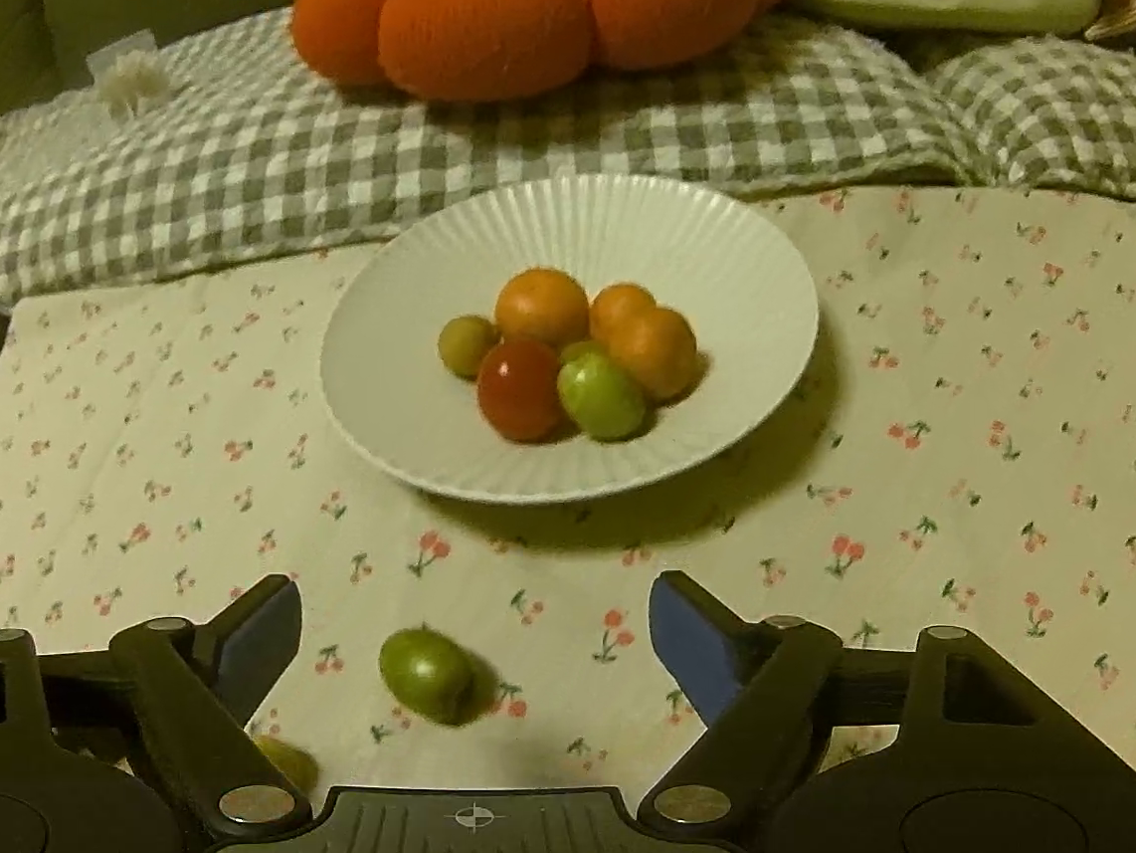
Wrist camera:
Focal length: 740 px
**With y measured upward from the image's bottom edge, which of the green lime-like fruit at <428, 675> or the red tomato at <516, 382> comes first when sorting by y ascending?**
the green lime-like fruit

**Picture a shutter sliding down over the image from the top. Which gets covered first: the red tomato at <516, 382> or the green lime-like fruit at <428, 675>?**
the red tomato

